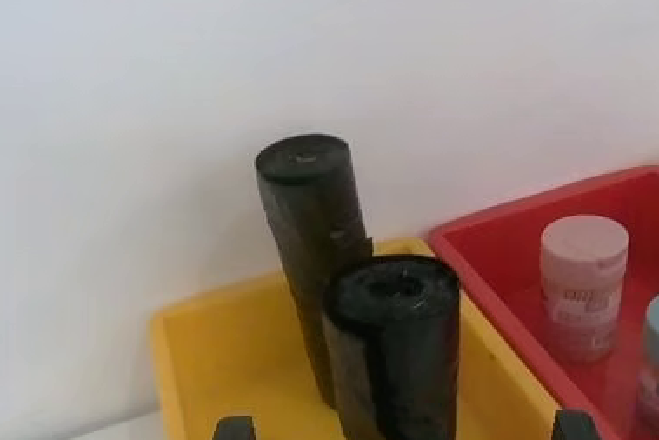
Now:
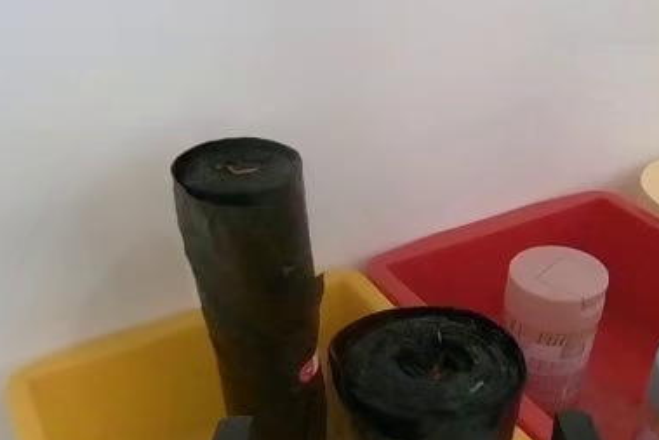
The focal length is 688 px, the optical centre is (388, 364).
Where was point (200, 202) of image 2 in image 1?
[271, 184]
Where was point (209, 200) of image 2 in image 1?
[278, 182]
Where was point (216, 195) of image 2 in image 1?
[283, 178]
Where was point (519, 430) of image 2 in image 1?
[520, 362]
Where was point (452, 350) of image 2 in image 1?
[413, 283]
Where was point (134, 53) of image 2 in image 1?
[235, 74]
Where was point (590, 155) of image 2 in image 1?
[642, 133]
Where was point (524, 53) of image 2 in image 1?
[566, 47]
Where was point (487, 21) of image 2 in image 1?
[528, 23]
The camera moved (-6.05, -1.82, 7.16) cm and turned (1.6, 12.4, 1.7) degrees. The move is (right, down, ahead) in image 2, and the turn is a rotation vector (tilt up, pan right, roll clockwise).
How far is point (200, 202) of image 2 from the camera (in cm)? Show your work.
Same point in image 1: (271, 184)
Lens distortion: small
Without the rotation = (271, 184) rotated by (-1.6, -12.4, -1.7) degrees = (105, 200)
Disparity in x = 105 − 200 = -95 px
Pixels from centre = 105 − 388 = -283 px
Depth = (focal length × move right − pixels from centre × move ahead) / disparity = (688 × (-6.05) − (-283) × 7.16) / (-95) = (-4162.4 − (-2026.28)) / (-95) = -2136.12 / (-95) = 22.5 cm
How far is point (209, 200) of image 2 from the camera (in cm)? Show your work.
Same point in image 1: (278, 182)
Lens distortion: small
Without the rotation = (278, 182) rotated by (-1.6, -12.4, -1.7) degrees = (113, 198)
Disparity in x = 113 − 209 = -96 px
Pixels from centre = 113 − 388 = -275 px
Depth = (focal length × move right − pixels from centre × move ahead) / disparity = (688 × (-6.05) − (-275) × 7.16) / (-96) = (-4162.4 − (-1969)) / (-96) = -2193.4 / (-96) = 22.8 cm
